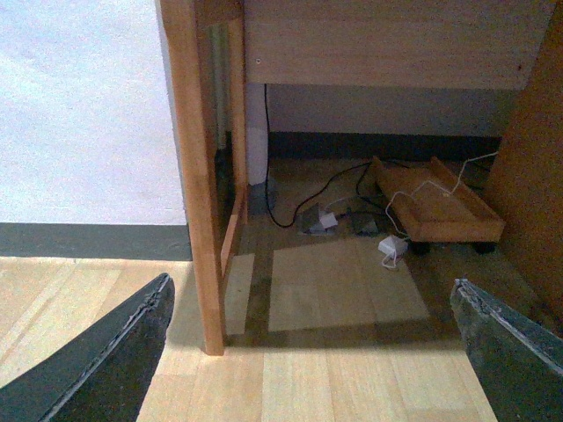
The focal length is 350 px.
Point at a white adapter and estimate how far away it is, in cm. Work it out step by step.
Position in the image: (393, 246)
Edge pixels: (385, 238), (401, 254)
Apparent size = sqrt((401 - 385)**2 + (254 - 238)**2) = 23 px
True size ~ 6.1 cm
Depth = focal length * true size / apparent size = 350 * 6.1 / 23 = 92.8 cm
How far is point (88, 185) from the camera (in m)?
0.864
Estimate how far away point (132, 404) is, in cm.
8.1
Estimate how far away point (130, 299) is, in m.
0.086
